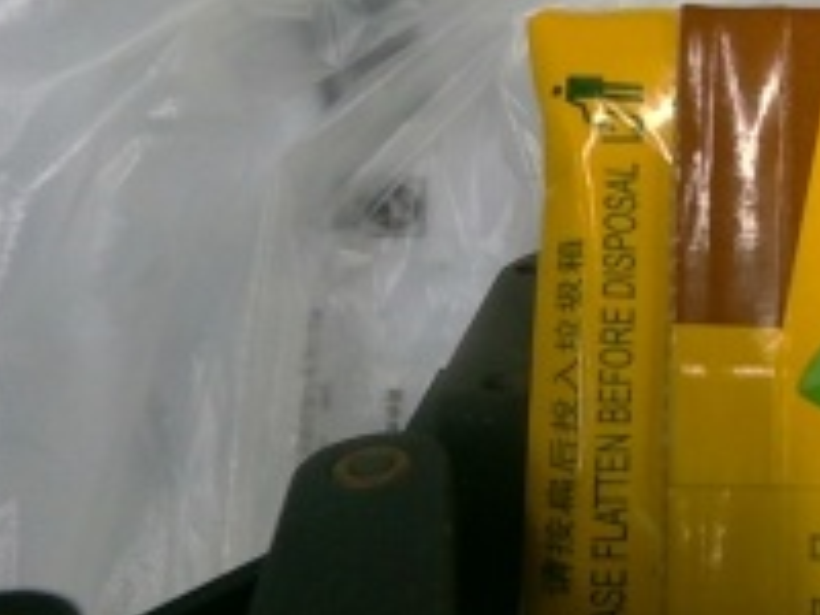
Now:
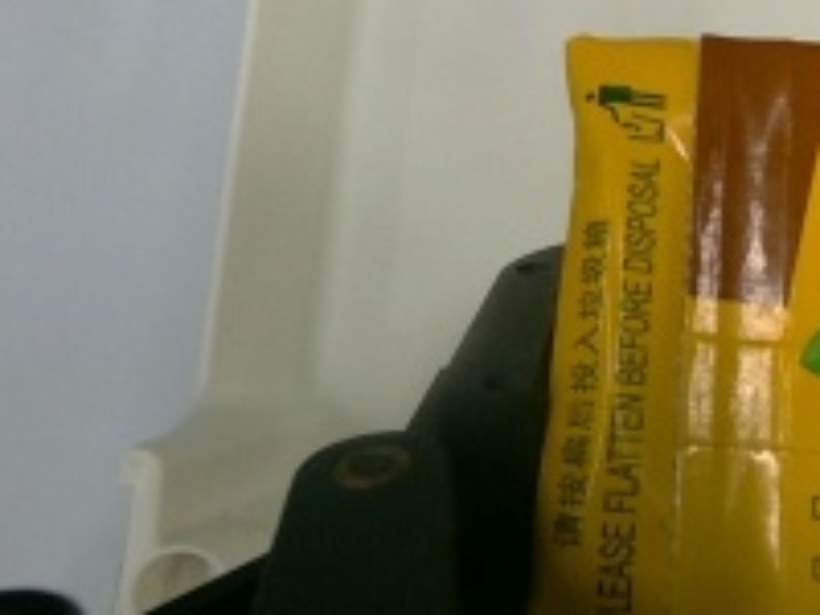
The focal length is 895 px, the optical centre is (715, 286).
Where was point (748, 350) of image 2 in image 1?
moved
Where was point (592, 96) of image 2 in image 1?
moved
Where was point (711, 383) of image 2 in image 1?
moved
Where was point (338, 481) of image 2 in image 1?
on the gripper
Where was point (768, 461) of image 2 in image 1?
moved
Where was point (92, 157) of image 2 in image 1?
out of view
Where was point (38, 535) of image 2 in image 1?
out of view
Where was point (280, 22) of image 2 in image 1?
out of view
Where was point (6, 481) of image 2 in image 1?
out of view
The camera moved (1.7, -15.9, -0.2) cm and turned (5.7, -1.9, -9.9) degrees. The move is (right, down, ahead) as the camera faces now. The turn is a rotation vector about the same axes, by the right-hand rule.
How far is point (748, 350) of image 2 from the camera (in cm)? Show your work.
In image 1: it moved, so can't triangulate
Depth ≈ 7.2 cm
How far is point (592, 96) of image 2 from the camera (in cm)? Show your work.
In image 1: it moved, so can't triangulate
Depth ≈ 8.0 cm
